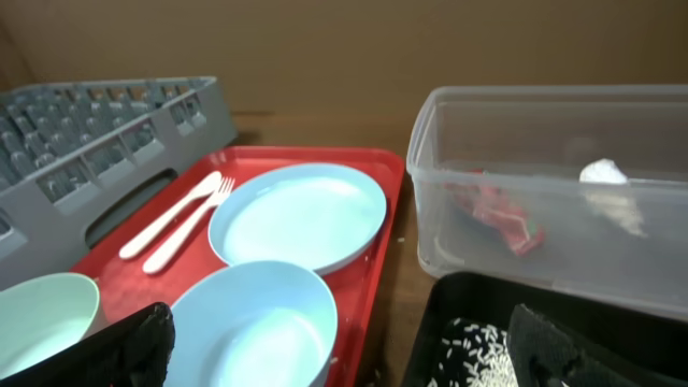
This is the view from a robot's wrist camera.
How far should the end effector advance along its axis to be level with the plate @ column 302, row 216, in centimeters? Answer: Looking down the gripper's axis, the fingertips are behind the plate @ column 302, row 216 by 26.5 cm.
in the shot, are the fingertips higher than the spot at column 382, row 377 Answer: Yes.
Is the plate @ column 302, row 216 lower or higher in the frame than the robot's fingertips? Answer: In the frame, the plate @ column 302, row 216 appears higher than the robot's fingertips.
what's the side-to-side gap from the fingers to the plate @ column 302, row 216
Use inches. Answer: Measured left/right from the fingertips, the plate @ column 302, row 216 sits 1.7 in left.
